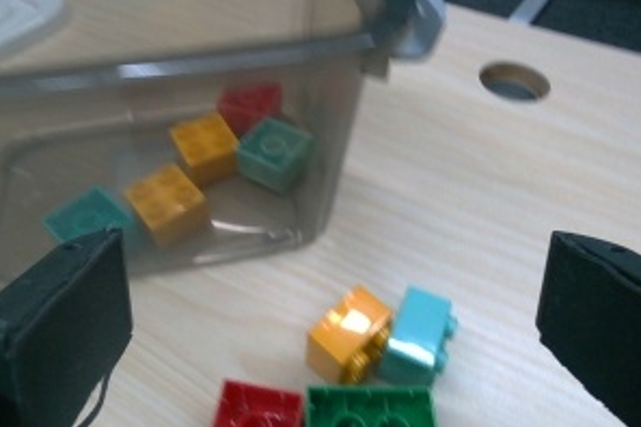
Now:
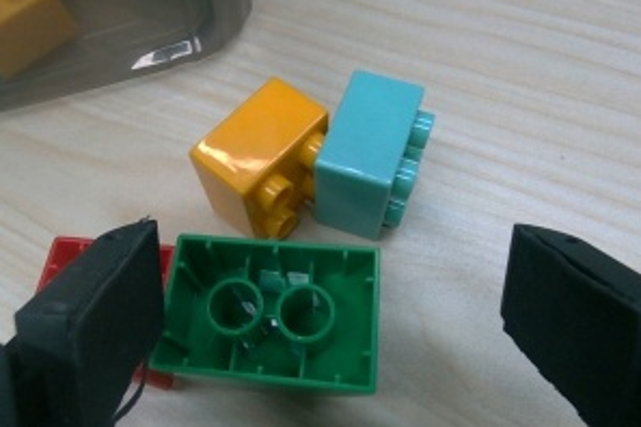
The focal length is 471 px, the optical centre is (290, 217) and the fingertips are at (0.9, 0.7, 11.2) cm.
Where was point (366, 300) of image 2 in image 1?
[429, 422]
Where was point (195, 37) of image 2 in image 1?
[294, 232]
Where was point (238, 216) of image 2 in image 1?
[331, 374]
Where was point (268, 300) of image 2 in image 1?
[369, 426]
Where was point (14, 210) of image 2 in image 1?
[164, 346]
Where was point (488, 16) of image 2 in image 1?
[490, 235]
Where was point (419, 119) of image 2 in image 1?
[449, 321]
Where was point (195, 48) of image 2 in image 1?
[295, 240]
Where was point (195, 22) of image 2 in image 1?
[292, 219]
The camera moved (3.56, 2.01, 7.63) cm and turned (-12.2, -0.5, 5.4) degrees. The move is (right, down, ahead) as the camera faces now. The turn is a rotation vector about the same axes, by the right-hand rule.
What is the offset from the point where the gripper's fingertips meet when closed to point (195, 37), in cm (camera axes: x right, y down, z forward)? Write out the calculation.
Same point in image 1: (294, 232)
Lens distortion: small
Without the rotation = (294, 232) rotated by (12.2, 0.5, -5.4) degrees = (295, 130)
Shift in x = 295 - 195 = 100 px
Pixels from centre = 295 - 290 = 5 px
Depth = (focal length × move right - pixels from centre × move ahead) / shift = (471 × 3.56 - 5 × 7.63) / 100 = (1676.76 - 38.15) / 100 = 1638.61 / 100 = 16.4 cm
Right of the camera = (x - centre x) × depth / focal length = (195 - 290) × 16.4 / 471 = -3.3 cm
Down from the camera = (y - centre y) × depth / focal length = (37 - 217) × 16.4 / 471 = -6.3 cm
From the fingertips = (right, down, depth) - fingertips = (-3.3, -6.3, 16.4) - (0.9, 0.7, 11.2) = (-4.2, -7.0, 5.2) cm
Would closing now pinch that exact spot? no
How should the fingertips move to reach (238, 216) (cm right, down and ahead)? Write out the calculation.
Same point in image 1: (331, 374)
Lens distortion: small
Without the rotation = (331, 374) rotated by (12.2, 0.5, -5.4) degrees = (343, 264)
Shift in x = 343 - 238 = 105 px
Pixels from centre = 343 - 290 = 53 px
Depth = (focal length × move right - pixels from centre × move ahead) / shift = (471 × 3.56 - 53 × 7.63) / 105 = (1676.76 - 404.39) / 105 = 1272.37 / 105 = 12.1 cm
Right of the camera = (x - centre x) × depth / focal length = (238 - 290) × 12.1 / 471 = -1.3 cm
Down from the camera = (y - centre y) × depth / focal length = (216 - 217) × 12.1 / 471 = 0.0 cm
From the fingertips = (right, down, depth) - fingertips = (-1.3, 0.0, 12.1) - (0.9, 0.7, 11.2) = (-2.2, -0.7, 0.9) cm
Would closing now pinch that exact spot? maybe
